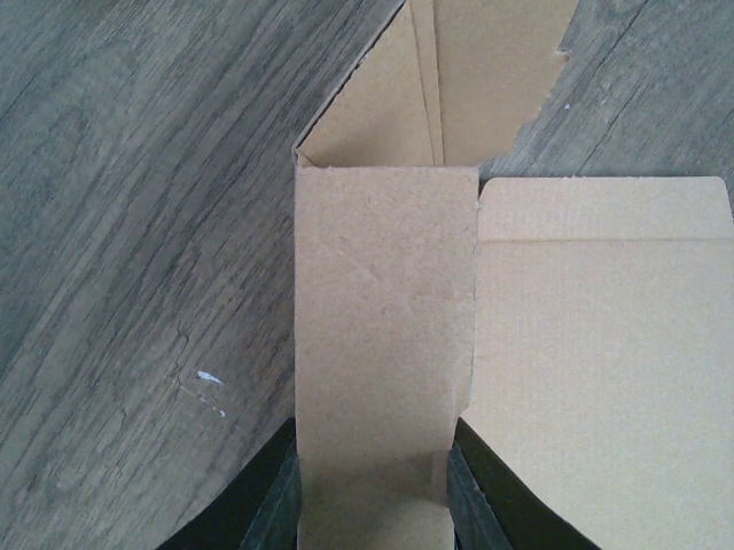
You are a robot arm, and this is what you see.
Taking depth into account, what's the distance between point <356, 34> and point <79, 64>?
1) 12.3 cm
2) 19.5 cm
1
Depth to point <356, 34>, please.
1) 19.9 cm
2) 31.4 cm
1
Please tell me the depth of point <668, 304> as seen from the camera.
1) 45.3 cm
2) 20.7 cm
2
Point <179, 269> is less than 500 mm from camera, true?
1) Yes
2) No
1
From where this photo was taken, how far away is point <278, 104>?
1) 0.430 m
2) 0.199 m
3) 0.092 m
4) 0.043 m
2
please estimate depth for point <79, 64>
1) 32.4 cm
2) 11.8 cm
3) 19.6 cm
3
